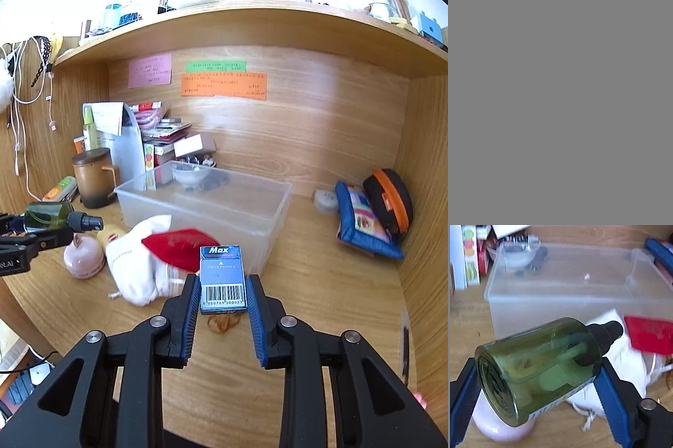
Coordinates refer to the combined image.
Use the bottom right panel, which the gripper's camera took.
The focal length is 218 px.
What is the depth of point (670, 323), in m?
0.20
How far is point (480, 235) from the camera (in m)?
0.35
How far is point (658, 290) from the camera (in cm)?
30.4
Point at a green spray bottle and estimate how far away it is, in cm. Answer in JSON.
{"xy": [539, 367], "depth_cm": 8.5}
